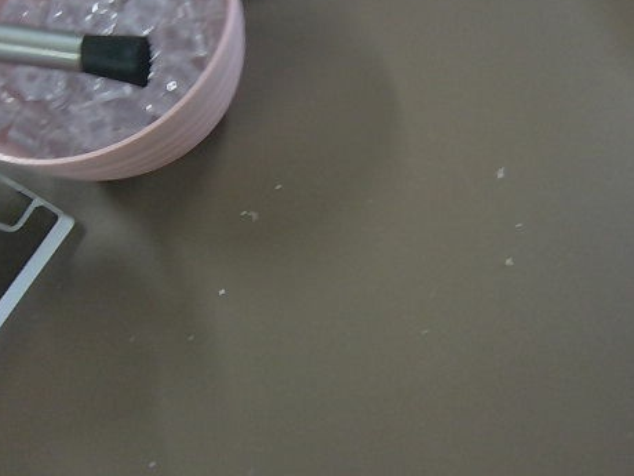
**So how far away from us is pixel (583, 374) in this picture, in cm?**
roughly 35.5 cm

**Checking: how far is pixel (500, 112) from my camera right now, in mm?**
roughly 416 mm

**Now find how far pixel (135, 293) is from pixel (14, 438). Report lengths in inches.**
roughly 4.4 in

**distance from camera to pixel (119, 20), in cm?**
roughly 43.1 cm

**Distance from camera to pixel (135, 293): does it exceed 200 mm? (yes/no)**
yes

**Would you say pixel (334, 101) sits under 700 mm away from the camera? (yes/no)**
yes

